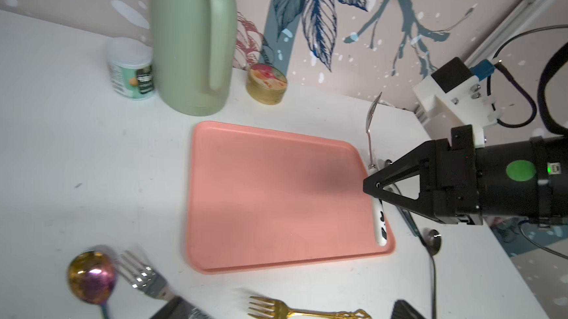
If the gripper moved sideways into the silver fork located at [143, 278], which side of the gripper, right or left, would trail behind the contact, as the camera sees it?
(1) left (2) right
(2)
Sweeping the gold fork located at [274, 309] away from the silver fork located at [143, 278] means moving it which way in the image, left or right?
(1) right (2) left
(1)
